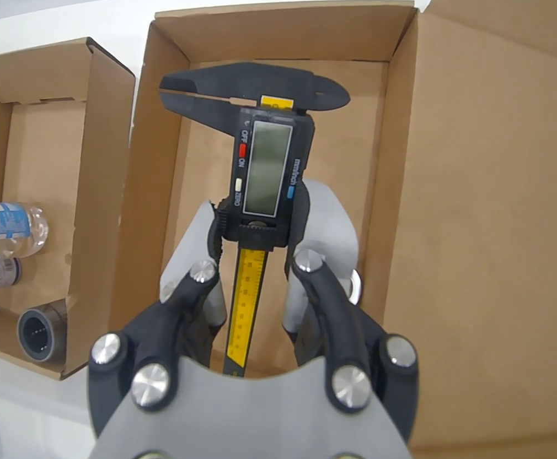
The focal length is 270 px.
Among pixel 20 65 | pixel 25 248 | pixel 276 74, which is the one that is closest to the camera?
pixel 276 74

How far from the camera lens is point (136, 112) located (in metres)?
0.202

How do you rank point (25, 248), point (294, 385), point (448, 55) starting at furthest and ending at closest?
point (25, 248)
point (448, 55)
point (294, 385)

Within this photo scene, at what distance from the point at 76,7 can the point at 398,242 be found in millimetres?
463

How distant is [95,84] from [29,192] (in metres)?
0.194

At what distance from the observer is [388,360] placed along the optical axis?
0.235 ft

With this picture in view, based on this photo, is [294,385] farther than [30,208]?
No

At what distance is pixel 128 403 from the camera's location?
2.19 inches

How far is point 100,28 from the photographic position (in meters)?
0.279

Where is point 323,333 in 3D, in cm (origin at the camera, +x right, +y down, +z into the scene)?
(1.2, 2.8, 7.4)

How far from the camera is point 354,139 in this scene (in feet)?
0.790

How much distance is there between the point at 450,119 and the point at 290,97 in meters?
0.124

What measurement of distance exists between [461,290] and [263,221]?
14.5cm

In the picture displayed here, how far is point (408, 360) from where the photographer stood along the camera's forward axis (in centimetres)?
7.2

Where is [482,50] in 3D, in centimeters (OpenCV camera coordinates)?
(13.7, -11.9, 16.8)

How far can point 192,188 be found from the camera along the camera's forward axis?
0.267m

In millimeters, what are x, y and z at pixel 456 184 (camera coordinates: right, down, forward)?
(116, -29, 175)

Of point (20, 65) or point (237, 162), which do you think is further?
point (20, 65)

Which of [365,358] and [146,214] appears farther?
[146,214]

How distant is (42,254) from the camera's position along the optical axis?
11.87 inches

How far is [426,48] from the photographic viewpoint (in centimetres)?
17.0

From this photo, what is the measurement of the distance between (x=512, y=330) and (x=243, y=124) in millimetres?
218
